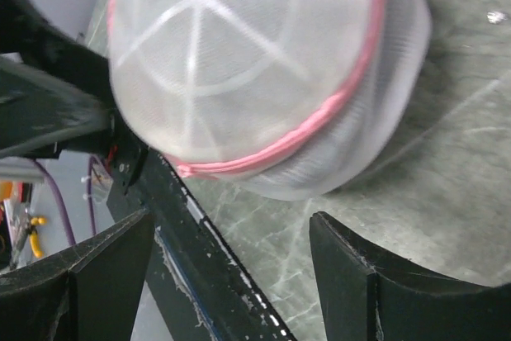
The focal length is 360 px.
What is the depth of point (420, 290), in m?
0.06
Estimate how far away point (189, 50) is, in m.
0.17
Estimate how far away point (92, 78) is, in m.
0.24
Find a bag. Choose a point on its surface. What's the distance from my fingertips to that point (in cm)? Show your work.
Where the fingertips would meet: pixel (231, 218), depth ~ 14.9 cm
Bag: pixel (266, 63), depth ~ 16.2 cm
Ahead = object depth - fingertip depth = 16.2 - 14.9 = 1.3 cm
Right of the fingertips ~ 1.5 cm
Down from the fingertips ~ -6.8 cm
Total distance = sqrt(ahead**2 + right**2 + down**2) = sqrt(1.3**2 + 1.5**2 + (-6.8)**2) = 7.1 cm
